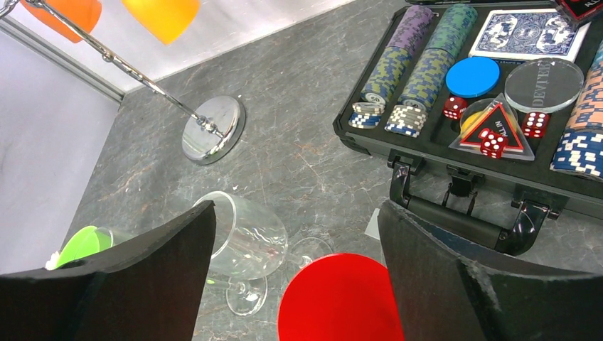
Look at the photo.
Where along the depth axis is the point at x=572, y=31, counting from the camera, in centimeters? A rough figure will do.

Along the camera's viewing axis, the point at x=572, y=31 is 29 centimeters out.

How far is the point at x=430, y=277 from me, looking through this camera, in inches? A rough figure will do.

The depth of the point at x=430, y=277 is 4 inches.

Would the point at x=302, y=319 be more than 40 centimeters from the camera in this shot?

no

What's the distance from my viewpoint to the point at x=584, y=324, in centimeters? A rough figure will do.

The range from the camera to the point at x=584, y=324 is 5 centimeters.

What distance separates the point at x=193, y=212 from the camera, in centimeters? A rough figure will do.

Relative to the camera, the point at x=193, y=212 sits at a depth of 12 centimeters.

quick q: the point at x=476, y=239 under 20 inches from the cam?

yes

